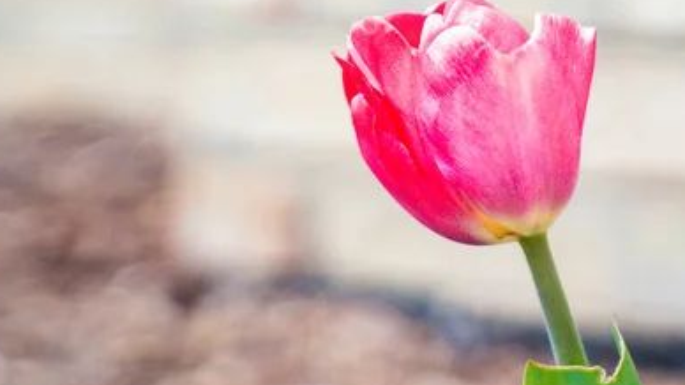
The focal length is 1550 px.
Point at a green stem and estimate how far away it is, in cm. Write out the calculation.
Position in the image: (553, 302)
Endpoints: (532, 235), (574, 364)
Size in the image = √((574 - 532)² + (364 - 235)²) = 136 px
Real size ≈ 3.3 cm
Distance = focal length × real size / size in the image = 1550 × 3.3 / 136 = 37.6 cm
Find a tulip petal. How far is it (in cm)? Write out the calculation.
Position in the image: (507, 119)
Endpoints: (479, 34), (521, 234)
Size in the image = √((521 - 479)² + (234 - 34)²) = 204 px
Real size ≈ 4.8 cm
Distance = focal length × real size / size in the image = 1550 × 4.8 / 204 = 36.5 cm
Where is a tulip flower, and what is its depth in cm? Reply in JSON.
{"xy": [493, 172], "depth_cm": 36.5}
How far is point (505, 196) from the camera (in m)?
0.367
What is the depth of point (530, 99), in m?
0.362
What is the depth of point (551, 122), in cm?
36.5
